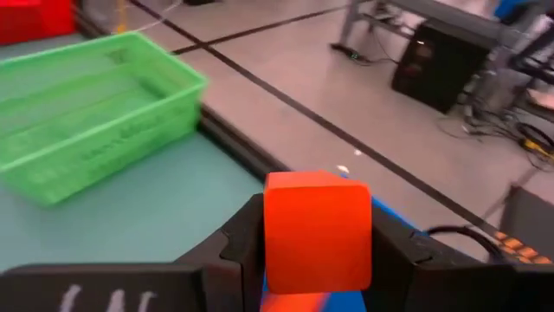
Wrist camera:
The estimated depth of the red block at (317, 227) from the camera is 79 millimeters.
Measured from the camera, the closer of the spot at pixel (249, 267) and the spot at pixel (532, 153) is the spot at pixel (249, 267).
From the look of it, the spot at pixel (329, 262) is 79 millimeters from the camera.
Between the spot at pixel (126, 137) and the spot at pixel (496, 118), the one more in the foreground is the spot at pixel (126, 137).
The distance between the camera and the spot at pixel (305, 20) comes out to 2857 millimeters.
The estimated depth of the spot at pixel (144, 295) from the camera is 36 millimeters.
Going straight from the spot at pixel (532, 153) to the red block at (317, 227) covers 2480 millimeters.
